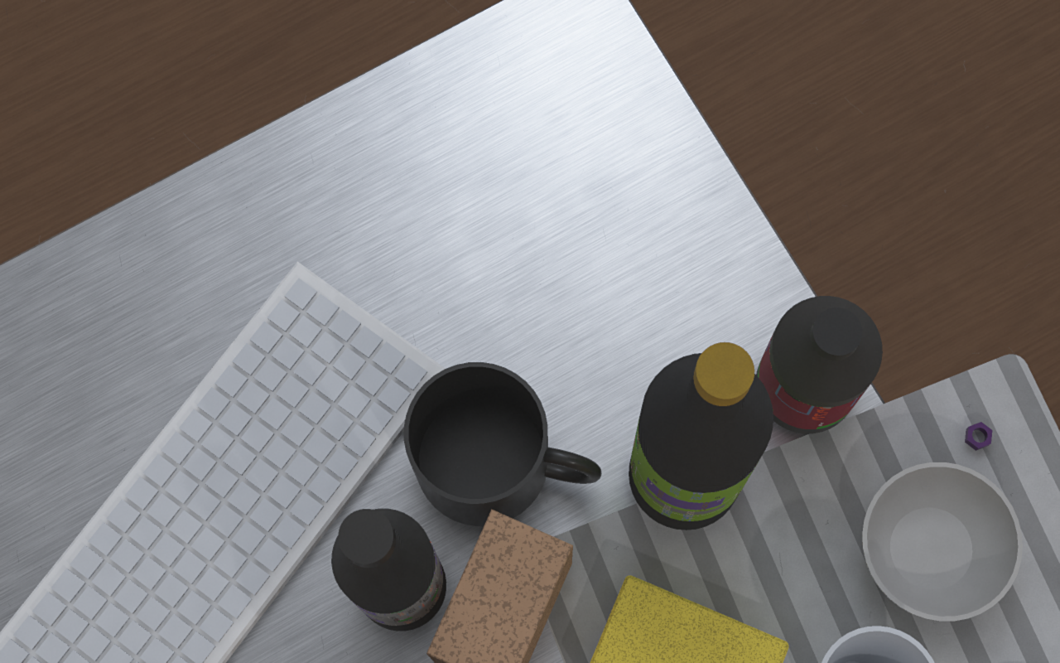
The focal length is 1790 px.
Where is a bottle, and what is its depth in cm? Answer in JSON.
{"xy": [699, 437], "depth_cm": 98.6}
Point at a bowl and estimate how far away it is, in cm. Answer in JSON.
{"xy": [941, 541], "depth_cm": 119.1}
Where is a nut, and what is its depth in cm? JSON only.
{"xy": [984, 430], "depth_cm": 120.7}
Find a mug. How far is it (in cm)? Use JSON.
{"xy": [484, 443], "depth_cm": 121.2}
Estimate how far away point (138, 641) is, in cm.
116.9
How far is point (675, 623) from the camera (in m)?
1.15
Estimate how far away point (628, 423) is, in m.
1.22
